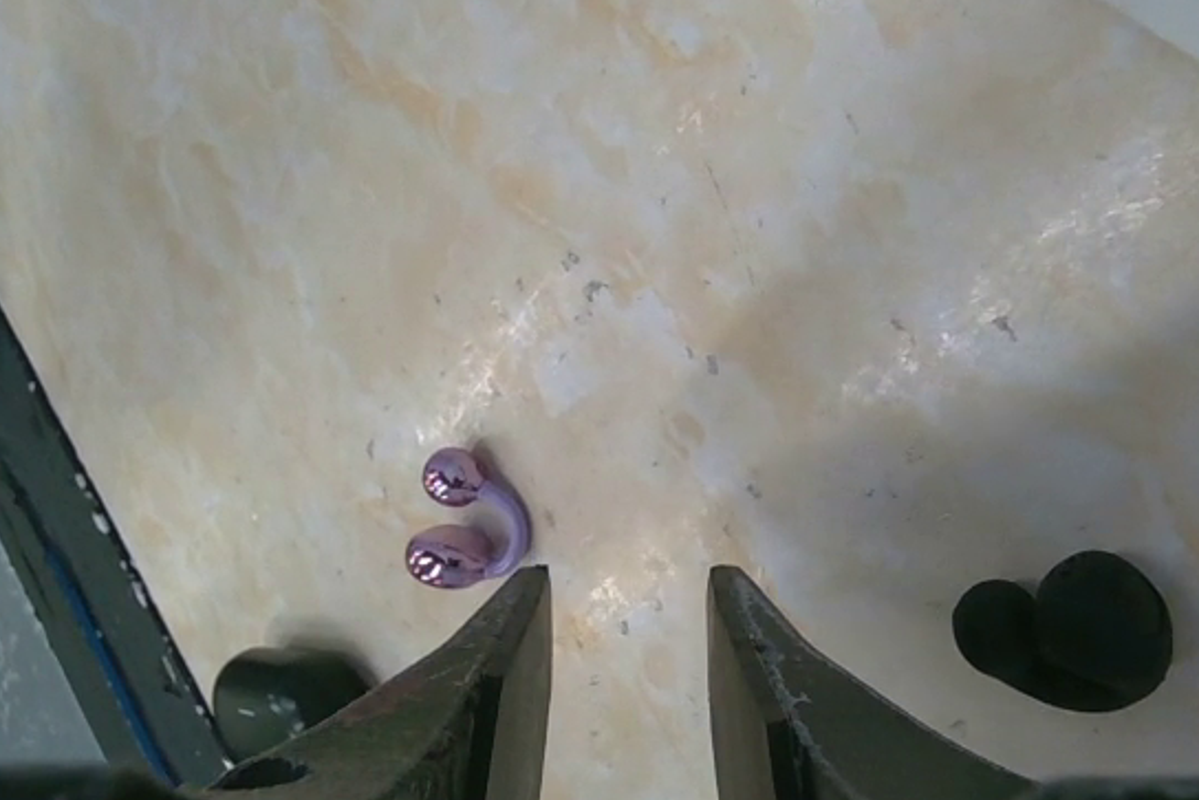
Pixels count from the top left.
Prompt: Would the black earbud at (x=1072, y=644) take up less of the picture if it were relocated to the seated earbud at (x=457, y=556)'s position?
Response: yes

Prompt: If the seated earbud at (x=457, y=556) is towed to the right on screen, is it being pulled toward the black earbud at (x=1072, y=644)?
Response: yes

